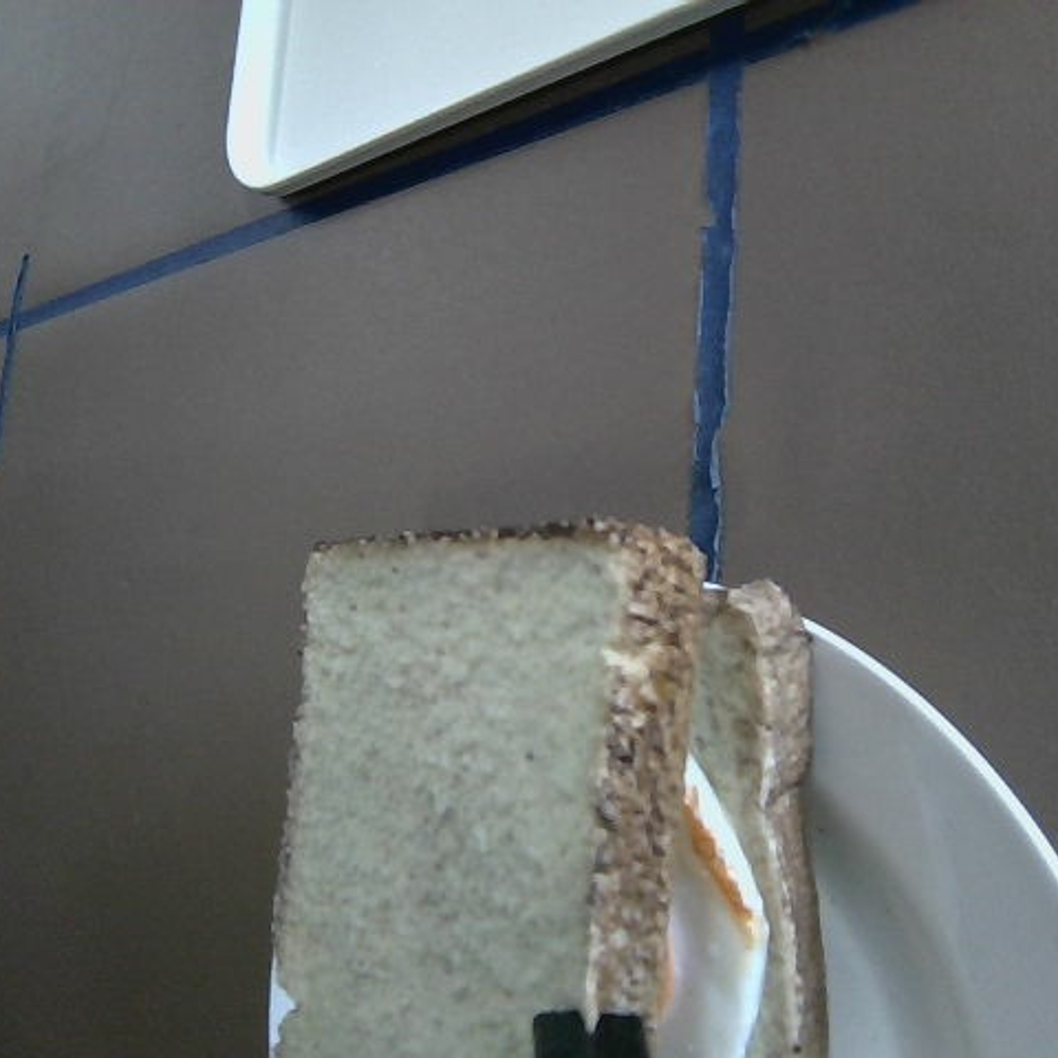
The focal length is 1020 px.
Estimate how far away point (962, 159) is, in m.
0.226
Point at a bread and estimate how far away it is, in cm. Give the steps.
Position in the image: (486, 792)
Edges: (292, 775), (680, 810)
Apparent size = √((680 − 292)² + (810 − 775)²) = 390 px
True size ≈ 5.6 cm
Depth = focal length × true size / apparent size = 1020 × 5.6 / 390 = 14.6 cm
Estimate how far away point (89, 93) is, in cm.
52.3
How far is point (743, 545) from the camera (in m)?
0.243
